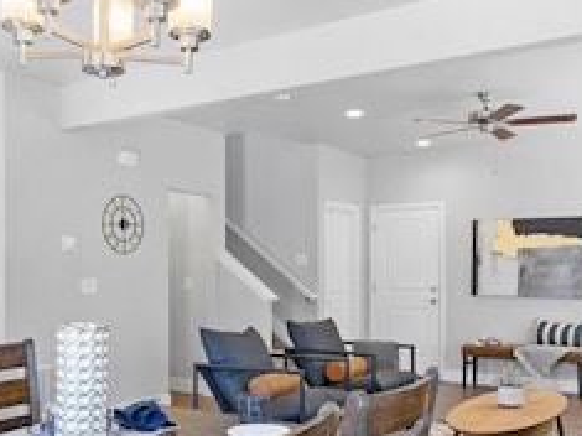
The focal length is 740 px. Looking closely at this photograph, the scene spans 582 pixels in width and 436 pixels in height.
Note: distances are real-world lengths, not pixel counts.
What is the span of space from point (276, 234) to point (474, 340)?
2513mm

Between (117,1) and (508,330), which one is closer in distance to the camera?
(117,1)

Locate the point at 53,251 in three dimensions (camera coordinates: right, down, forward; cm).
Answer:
(-181, 26, 543)

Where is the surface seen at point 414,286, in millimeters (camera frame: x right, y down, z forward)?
(1433, 839, 8903)

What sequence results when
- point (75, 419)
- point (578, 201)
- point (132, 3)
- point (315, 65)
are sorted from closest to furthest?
point (75, 419) < point (132, 3) < point (315, 65) < point (578, 201)

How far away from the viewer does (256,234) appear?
859 centimetres

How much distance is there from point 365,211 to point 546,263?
2.20 metres

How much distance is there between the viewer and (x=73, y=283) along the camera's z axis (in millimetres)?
5570

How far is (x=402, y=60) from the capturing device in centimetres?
417

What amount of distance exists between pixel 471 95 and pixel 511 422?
298 cm

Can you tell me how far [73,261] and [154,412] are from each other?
148 inches

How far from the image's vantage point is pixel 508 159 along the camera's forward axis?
8476 mm

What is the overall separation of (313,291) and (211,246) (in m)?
1.33

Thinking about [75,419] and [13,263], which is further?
[13,263]

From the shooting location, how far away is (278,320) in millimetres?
8113

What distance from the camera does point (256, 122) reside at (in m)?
7.10

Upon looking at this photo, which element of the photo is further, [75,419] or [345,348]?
[345,348]

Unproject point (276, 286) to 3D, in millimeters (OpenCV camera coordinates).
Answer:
(-196, 793, 8336)

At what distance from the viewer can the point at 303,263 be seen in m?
8.22

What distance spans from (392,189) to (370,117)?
7.18ft

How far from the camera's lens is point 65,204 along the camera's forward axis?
18.3ft

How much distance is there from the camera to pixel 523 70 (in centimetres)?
555

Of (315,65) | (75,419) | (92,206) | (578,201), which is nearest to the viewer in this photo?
(75,419)
